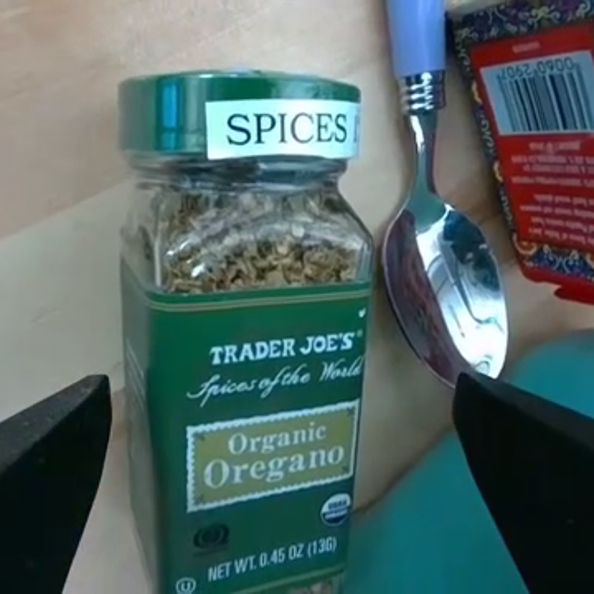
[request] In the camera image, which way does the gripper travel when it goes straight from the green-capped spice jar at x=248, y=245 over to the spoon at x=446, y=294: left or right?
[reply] right
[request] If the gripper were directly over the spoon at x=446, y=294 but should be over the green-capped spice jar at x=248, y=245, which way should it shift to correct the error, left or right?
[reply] left
